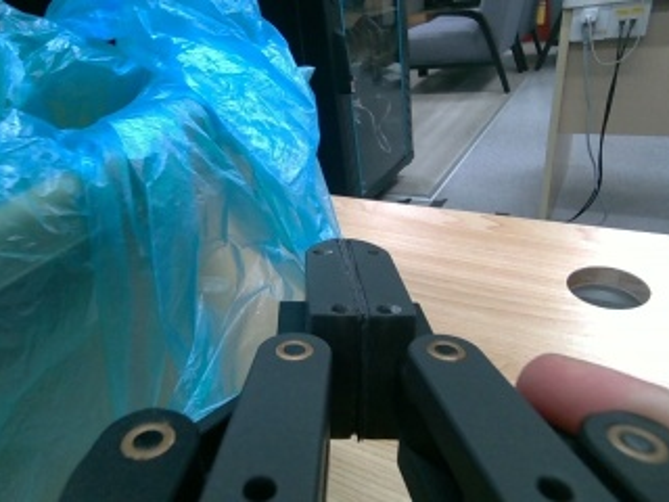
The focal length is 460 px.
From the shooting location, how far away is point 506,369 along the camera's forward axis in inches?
11.13

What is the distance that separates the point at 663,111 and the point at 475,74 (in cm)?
238.5

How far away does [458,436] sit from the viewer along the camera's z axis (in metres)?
0.057

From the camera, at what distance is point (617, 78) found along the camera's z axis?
128.2cm

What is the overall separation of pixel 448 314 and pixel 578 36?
4.193ft

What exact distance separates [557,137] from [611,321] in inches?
53.12

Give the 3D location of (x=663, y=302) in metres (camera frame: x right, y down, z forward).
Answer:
(0.218, 0.034, 0.314)

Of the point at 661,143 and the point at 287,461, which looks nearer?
the point at 287,461

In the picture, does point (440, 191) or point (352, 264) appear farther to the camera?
point (440, 191)

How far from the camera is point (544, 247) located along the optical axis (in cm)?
38.2

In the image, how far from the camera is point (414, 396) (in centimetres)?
7.0

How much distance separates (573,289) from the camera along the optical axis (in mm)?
354

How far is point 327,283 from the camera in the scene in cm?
9.3

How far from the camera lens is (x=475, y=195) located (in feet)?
6.108

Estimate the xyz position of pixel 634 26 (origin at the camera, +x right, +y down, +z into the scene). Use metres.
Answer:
(0.763, -0.574, 1.201)

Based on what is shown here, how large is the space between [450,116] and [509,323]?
259.7 centimetres

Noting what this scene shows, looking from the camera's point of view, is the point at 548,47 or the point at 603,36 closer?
the point at 603,36

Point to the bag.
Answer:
(21,210)
